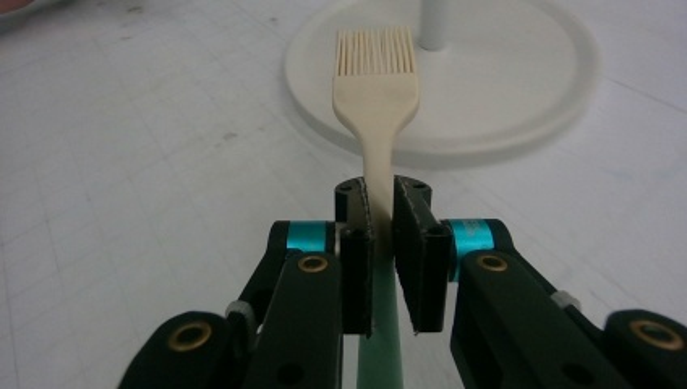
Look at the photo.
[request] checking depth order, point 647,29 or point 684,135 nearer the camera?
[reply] Point 684,135
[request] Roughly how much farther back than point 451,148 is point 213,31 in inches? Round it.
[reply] 5 inches
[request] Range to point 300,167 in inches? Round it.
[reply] 8 inches
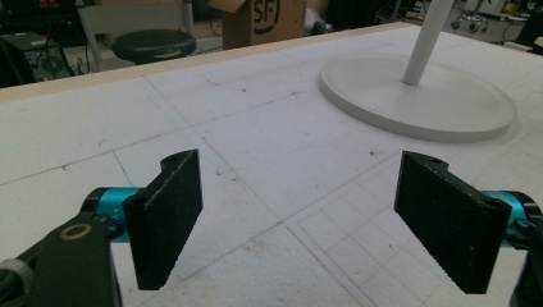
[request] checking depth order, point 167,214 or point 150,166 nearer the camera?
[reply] Point 167,214
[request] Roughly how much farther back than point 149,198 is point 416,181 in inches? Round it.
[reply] 1 inch
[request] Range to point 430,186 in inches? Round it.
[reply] 3 inches
